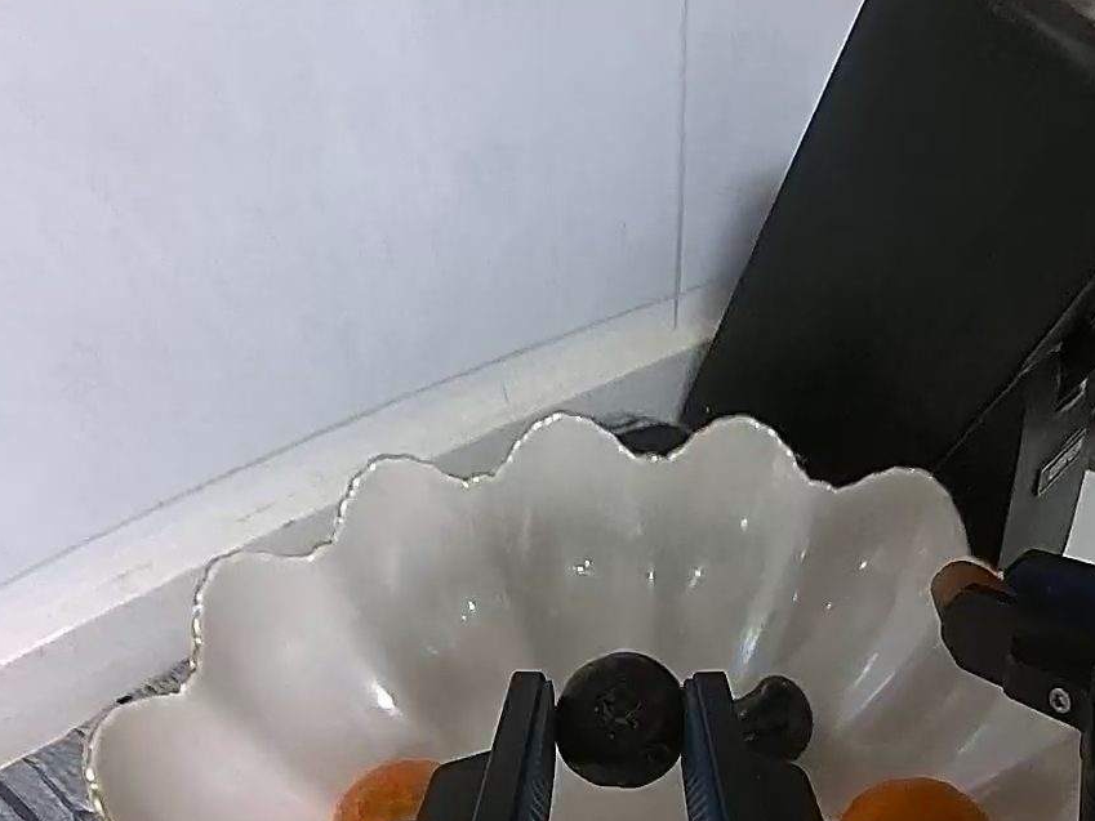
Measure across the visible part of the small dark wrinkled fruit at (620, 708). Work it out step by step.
Actual span ~ 2.1 cm
Endpoints: (620, 652), (620, 786)
Span in the image = 786 - 652 = 134 px
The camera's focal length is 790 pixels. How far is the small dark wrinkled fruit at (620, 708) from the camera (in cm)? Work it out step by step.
Distance from the camera = focal length * actual span / span in the image = 790 * 2.1 / 134 = 12.4 cm
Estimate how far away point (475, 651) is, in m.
0.253
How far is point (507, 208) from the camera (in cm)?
28.1
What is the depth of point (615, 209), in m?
0.314
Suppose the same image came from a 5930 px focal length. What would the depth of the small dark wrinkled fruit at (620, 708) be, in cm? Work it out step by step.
Distance from the camera = focal length * actual span / span in the image = 5930 * 2.1 / 134 = 92.9 cm
